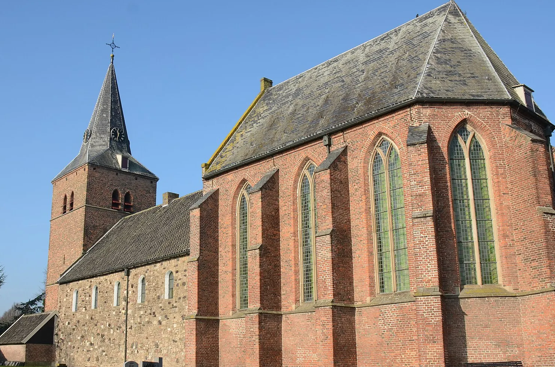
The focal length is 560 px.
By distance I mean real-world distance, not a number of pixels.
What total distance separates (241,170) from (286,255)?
5.36 m

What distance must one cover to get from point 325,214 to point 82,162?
28.8 m

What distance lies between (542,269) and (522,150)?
4.24 meters

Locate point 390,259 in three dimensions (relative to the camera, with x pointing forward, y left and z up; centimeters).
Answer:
(2107, -417, -283)

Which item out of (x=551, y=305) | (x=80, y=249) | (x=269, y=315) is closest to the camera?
(x=551, y=305)

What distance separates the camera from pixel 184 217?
34.7 metres

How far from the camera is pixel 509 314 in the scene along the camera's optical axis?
19065 mm

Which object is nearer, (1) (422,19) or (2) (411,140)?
(2) (411,140)

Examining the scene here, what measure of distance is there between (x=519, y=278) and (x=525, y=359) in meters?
2.67

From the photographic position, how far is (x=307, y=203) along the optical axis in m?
24.4

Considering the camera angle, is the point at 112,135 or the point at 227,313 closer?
the point at 227,313

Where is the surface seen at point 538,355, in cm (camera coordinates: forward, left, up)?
(1817, -828, -549)

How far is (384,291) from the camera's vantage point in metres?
20.9

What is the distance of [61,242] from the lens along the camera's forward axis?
45267 mm

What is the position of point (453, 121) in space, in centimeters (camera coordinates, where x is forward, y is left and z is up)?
(2115, -645, 227)

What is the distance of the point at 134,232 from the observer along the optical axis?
128ft

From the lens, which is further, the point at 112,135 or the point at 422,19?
the point at 112,135

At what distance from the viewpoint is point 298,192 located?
81.3ft

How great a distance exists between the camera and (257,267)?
23834 millimetres

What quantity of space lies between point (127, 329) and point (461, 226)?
824 inches

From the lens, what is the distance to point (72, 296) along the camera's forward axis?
3948 cm

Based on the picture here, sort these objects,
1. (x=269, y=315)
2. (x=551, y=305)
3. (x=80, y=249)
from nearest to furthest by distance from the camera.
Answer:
(x=551, y=305)
(x=269, y=315)
(x=80, y=249)

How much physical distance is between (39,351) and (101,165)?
14698mm
